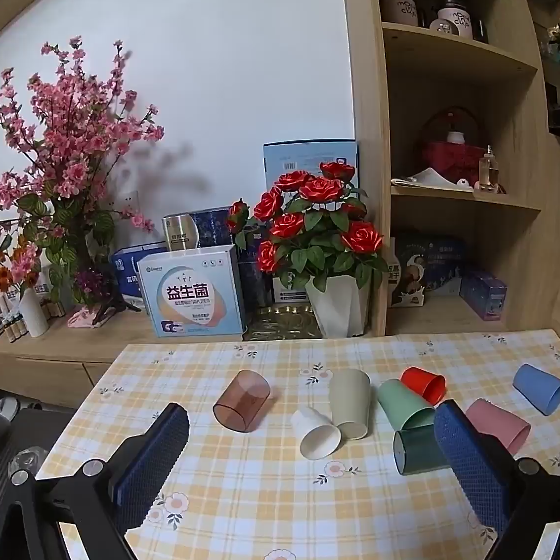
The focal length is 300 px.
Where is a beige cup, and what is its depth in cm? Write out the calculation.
Position in the image: (348, 392)
Edge pixels: (329, 404), (369, 404)
Size in the image = 369 - 329 = 40 px
Real size ≈ 6.5 cm
Distance = focal length * real size / size in the image = 300 * 6.5 / 40 = 48.8 cm
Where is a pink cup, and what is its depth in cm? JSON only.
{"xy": [494, 421], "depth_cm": 39.1}
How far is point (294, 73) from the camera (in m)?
0.74
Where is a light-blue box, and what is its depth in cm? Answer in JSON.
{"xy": [192, 289], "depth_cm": 77.5}
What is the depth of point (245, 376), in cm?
52.3
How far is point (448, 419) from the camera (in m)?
0.10
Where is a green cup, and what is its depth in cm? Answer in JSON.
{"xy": [406, 410], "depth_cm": 43.0}
